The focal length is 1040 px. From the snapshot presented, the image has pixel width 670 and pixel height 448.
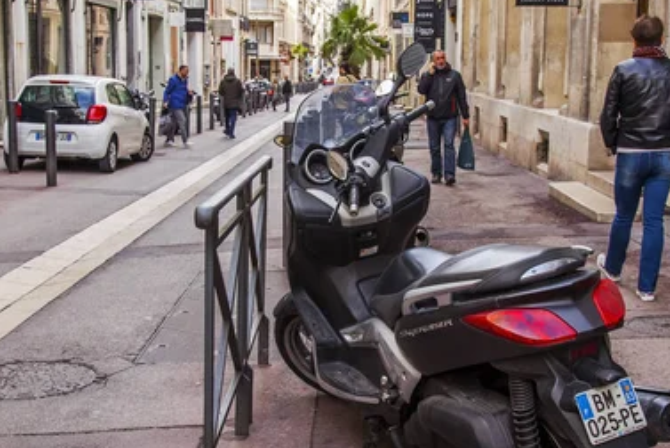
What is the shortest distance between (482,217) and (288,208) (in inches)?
235

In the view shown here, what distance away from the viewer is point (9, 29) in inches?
885

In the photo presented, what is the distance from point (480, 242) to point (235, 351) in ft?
16.9

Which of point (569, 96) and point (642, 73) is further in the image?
point (569, 96)

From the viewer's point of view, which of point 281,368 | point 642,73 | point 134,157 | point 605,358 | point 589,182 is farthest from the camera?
point 134,157

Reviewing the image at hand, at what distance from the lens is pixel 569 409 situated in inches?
121

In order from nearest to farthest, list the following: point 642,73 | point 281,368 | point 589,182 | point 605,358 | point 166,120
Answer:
point 605,358, point 281,368, point 642,73, point 589,182, point 166,120

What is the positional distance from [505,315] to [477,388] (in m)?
0.39

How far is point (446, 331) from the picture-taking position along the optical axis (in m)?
3.41

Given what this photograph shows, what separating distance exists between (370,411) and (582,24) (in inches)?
383

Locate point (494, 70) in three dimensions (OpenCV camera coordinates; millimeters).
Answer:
(3088, -2969, 20066)

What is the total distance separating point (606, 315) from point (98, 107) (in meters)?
13.9

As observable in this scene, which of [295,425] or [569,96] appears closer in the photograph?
[295,425]

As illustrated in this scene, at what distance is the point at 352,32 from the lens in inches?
2287

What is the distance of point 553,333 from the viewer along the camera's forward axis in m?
3.12

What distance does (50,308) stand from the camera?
7.06 metres

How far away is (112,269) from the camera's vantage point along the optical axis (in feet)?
27.5

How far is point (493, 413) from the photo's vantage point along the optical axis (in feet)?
10.8

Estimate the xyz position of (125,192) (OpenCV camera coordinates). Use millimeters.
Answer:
(-2770, -411, 13689)

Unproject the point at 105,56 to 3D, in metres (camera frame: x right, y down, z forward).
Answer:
(-6.85, -5.02, 30.97)

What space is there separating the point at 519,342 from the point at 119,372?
3023mm

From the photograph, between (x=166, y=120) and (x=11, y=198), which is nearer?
(x=11, y=198)

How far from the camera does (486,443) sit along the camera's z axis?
10.6 feet
